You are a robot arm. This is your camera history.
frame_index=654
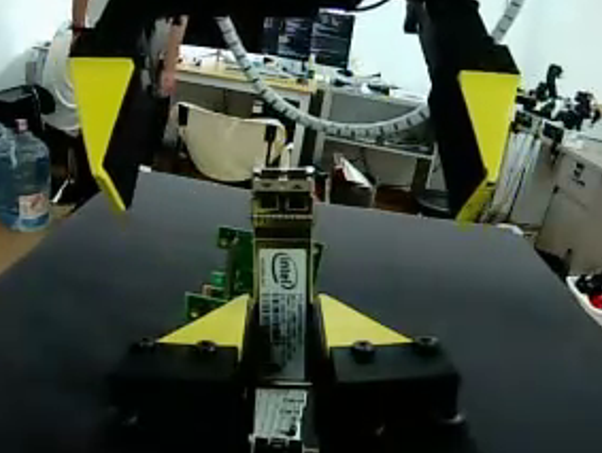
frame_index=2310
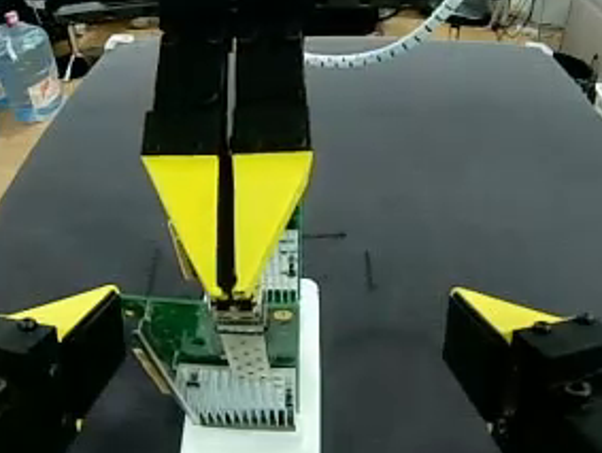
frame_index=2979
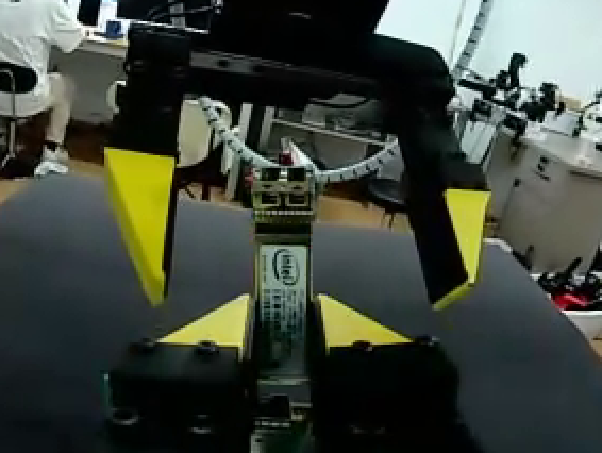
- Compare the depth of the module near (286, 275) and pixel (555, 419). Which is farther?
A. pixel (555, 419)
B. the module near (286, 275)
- A
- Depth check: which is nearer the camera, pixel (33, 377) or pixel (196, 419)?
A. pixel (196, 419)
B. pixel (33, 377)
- A
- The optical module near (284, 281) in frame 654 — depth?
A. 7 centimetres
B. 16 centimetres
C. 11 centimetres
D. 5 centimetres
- C
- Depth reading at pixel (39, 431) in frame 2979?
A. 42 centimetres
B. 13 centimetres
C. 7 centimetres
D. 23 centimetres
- D
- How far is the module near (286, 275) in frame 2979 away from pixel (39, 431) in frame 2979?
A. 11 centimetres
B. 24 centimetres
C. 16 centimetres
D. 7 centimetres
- B
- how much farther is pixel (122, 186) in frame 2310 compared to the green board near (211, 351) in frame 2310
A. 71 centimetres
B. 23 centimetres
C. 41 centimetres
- B
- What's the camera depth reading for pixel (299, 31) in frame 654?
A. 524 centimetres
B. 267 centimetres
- B
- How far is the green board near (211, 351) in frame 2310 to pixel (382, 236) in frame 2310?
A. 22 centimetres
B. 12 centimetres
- A
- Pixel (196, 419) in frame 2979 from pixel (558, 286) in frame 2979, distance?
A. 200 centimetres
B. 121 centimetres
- A
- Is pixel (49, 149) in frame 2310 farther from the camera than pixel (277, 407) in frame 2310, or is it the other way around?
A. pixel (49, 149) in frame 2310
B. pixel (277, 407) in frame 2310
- A
